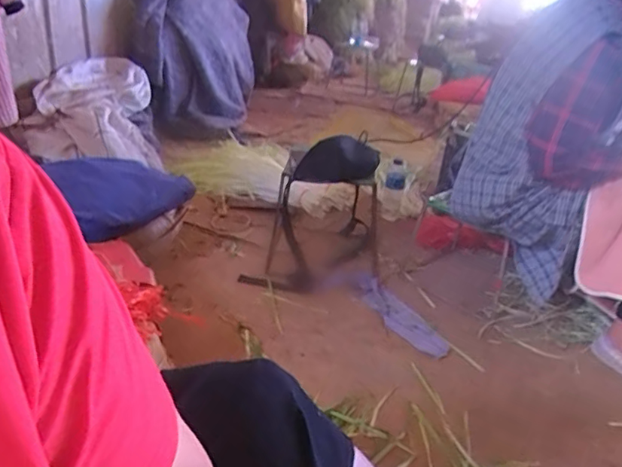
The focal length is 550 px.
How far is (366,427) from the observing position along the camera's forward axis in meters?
0.997

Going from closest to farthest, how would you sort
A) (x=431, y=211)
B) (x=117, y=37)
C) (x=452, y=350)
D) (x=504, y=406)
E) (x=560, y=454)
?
(x=560, y=454), (x=504, y=406), (x=452, y=350), (x=431, y=211), (x=117, y=37)

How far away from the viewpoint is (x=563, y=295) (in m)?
1.333

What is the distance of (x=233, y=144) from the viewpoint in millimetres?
2101

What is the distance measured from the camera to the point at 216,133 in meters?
2.521

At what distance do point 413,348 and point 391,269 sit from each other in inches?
15.58

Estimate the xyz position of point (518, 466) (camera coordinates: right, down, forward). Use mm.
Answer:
(364, 409, 960)

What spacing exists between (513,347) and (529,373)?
0.231 ft

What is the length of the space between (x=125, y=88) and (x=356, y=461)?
182.5cm

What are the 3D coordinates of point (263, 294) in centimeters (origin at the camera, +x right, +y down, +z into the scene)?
(-11.7, 15.2, 135.4)

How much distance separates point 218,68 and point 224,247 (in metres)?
1.230

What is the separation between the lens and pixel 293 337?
1.230 meters

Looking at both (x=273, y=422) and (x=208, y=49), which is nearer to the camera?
(x=273, y=422)

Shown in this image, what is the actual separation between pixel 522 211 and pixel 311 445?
2.802 ft

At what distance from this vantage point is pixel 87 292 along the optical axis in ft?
0.741

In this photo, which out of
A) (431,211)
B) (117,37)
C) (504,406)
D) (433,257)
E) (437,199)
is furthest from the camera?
(117,37)

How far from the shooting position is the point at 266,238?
1.596m

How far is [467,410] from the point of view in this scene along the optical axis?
107.9 centimetres

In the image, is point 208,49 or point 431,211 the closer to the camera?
point 431,211

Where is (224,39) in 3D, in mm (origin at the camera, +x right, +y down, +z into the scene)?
(-404, -900, 2537)

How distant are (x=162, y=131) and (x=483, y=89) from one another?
142.8 centimetres

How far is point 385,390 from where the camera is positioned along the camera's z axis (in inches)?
43.25

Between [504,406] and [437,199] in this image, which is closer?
[504,406]
